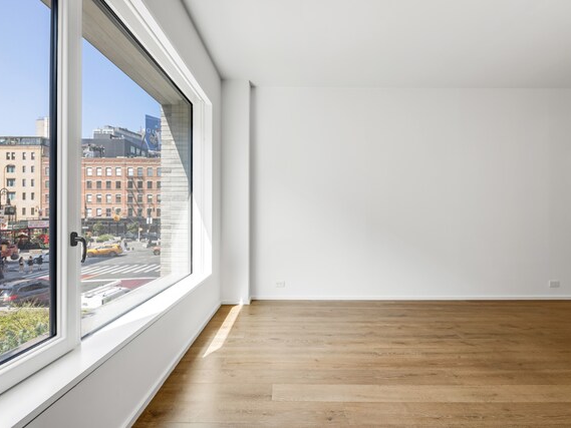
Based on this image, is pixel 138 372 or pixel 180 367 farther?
pixel 180 367

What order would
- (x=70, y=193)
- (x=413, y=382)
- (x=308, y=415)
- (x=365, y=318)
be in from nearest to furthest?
1. (x=70, y=193)
2. (x=308, y=415)
3. (x=413, y=382)
4. (x=365, y=318)

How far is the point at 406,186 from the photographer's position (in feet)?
15.9

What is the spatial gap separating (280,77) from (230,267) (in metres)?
2.57

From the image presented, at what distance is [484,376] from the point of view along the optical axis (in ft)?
8.38

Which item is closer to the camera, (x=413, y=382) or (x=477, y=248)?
(x=413, y=382)

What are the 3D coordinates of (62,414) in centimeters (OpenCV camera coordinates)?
(-88, 79, 140)

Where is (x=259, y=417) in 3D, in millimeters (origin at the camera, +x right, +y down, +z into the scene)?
(-152, 1197, 2056)

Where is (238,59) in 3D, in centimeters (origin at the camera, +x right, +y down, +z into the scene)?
(-54, -179, 405)

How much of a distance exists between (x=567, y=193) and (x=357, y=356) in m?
4.13

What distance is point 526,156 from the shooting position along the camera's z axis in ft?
15.9

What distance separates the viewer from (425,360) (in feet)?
9.34

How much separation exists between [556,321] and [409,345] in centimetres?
204

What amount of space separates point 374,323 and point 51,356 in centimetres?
308

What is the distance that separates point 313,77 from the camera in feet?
14.9

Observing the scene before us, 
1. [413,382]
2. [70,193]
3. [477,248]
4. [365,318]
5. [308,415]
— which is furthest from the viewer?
[477,248]

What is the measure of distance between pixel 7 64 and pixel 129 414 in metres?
1.81

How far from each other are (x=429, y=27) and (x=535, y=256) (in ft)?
11.6

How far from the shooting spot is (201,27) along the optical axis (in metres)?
3.35

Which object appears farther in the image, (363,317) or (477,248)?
(477,248)

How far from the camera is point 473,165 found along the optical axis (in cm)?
484

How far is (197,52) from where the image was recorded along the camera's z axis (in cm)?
345

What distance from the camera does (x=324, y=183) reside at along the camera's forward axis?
483 centimetres
